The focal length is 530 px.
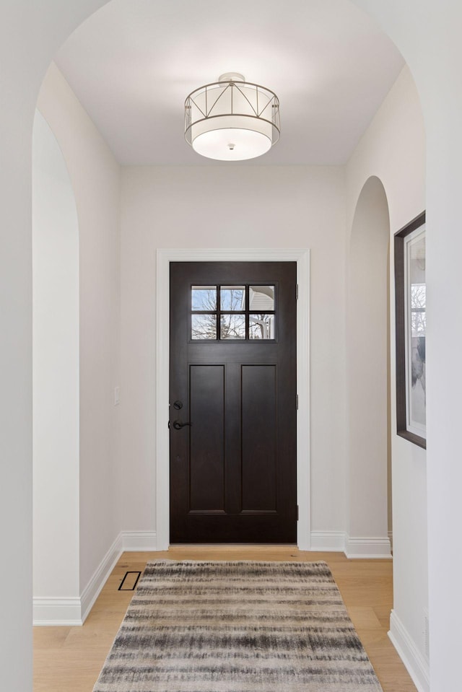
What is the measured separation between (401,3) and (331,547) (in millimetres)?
3312

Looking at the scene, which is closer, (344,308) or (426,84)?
(426,84)

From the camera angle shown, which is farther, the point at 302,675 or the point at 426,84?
the point at 302,675

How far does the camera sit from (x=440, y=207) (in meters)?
1.06

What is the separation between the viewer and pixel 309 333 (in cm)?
367

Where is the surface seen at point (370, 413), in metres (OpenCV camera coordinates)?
(0.94, 0.45, 3.55)

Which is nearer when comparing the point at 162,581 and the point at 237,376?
the point at 162,581

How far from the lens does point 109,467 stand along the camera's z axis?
11.1 ft

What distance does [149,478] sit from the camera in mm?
3678

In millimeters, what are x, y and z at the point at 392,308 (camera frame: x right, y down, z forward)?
(805, -187, 2645)

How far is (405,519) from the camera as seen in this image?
241 centimetres

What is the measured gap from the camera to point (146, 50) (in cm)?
223

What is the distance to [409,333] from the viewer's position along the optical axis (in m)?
2.35

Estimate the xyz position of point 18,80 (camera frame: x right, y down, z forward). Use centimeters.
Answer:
(-41, -51, 102)

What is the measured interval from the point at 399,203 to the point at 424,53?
1392 mm

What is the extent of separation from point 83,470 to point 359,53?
237 cm

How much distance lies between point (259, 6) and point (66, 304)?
1.58 meters

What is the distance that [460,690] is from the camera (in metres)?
0.98

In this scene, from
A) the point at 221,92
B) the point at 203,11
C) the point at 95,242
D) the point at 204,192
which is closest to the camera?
the point at 203,11

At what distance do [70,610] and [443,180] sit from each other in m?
2.61

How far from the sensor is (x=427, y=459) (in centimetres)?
114

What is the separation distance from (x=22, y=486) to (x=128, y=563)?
2.62 meters

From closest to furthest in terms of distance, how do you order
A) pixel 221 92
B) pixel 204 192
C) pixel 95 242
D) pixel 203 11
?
pixel 203 11, pixel 221 92, pixel 95 242, pixel 204 192
